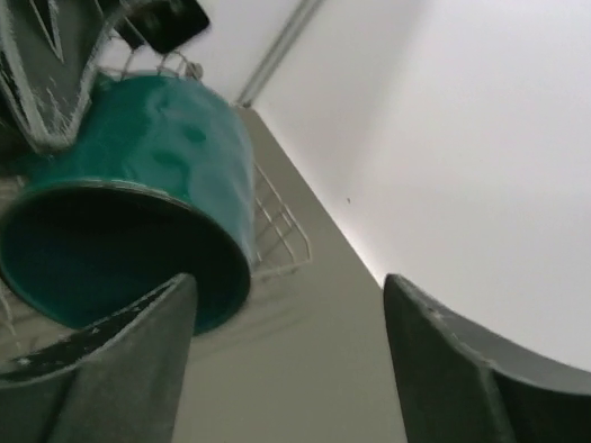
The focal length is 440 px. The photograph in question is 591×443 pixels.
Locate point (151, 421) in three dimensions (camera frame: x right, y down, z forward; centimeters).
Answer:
(-3.4, 4.7, 10.2)

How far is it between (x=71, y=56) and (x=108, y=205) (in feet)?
0.200

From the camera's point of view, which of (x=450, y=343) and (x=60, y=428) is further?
(x=450, y=343)

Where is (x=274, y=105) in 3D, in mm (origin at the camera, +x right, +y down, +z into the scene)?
(-47, -256, 972)

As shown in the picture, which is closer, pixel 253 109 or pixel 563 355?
pixel 563 355

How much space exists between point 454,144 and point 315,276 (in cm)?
31.9

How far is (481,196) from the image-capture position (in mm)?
712

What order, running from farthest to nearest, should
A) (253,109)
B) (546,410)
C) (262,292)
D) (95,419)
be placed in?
(253,109)
(262,292)
(95,419)
(546,410)

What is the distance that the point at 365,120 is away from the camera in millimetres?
834

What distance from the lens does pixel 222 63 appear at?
2.913 ft

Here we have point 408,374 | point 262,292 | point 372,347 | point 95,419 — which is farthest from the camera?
point 372,347

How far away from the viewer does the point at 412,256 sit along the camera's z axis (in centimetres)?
79.5

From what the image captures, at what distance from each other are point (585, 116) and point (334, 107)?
43.0cm

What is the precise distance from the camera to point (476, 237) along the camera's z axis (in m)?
0.722

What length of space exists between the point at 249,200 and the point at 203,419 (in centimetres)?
36.7

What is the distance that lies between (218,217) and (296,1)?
2.745 feet

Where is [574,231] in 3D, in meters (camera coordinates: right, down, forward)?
(0.407, 0.014, 0.632)

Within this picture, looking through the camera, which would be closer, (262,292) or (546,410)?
(546,410)

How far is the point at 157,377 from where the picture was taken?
0.348 ft

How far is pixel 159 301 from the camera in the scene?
0.113 metres

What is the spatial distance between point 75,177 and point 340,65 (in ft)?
2.625

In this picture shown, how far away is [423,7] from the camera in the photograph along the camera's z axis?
74.5 centimetres

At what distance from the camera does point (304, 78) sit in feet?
2.998
